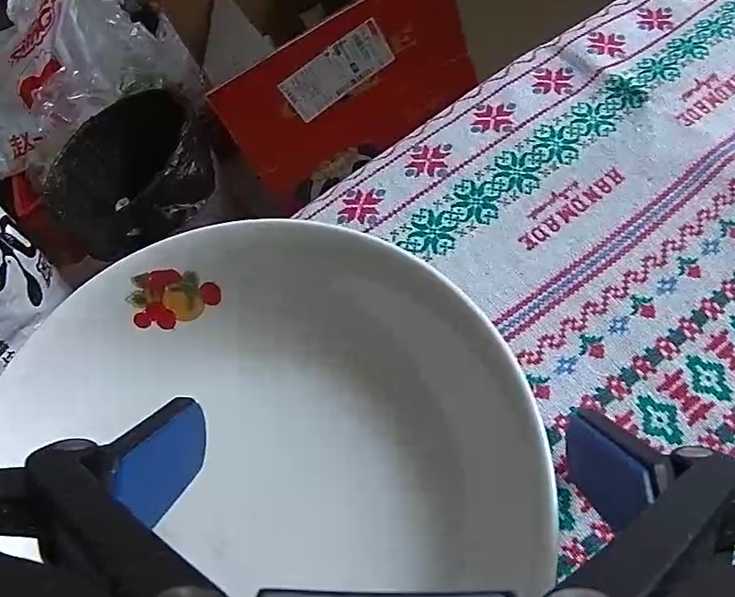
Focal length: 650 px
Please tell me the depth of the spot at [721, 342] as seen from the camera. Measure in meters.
Around 0.162 meters
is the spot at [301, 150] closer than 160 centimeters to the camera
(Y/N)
Y
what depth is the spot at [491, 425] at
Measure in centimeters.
Around 13.8 centimeters
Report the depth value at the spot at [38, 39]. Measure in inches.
Around 36.5 inches
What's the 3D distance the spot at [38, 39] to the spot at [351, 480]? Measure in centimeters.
Around 104.4 centimeters
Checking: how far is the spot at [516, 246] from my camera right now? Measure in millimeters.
Around 198 millimeters
